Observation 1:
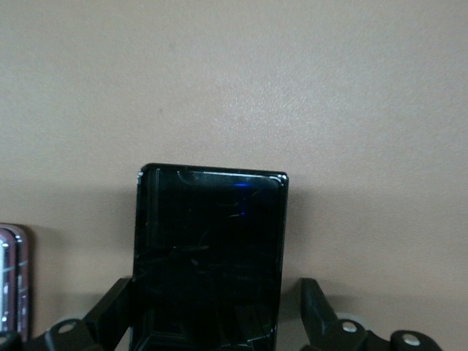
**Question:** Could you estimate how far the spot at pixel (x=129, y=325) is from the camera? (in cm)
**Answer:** 14.0

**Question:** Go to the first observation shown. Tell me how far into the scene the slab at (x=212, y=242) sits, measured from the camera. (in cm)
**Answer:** 12.8

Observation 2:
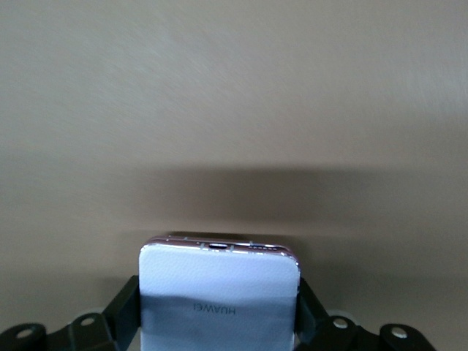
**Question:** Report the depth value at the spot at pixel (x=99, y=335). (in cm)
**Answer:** 9.9

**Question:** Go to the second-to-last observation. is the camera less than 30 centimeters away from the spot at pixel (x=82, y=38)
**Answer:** yes

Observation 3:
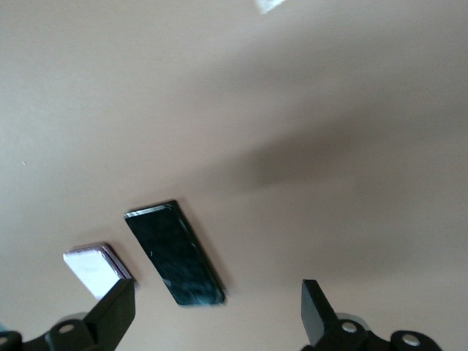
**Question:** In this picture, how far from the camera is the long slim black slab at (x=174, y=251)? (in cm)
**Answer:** 33.7

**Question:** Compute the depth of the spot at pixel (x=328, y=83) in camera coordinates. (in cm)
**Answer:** 22.1

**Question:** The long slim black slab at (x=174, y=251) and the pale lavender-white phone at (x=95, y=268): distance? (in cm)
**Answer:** 12.9

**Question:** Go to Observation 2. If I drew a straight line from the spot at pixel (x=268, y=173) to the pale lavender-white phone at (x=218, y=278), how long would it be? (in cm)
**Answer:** 5.9

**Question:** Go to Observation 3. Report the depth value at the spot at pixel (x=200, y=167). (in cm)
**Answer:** 28.4

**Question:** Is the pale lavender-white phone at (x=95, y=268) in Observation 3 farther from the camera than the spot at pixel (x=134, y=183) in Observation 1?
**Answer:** yes

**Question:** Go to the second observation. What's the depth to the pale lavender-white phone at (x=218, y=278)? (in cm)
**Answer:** 12.7

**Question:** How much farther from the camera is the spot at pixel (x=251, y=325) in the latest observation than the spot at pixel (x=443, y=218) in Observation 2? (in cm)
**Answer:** 23.7

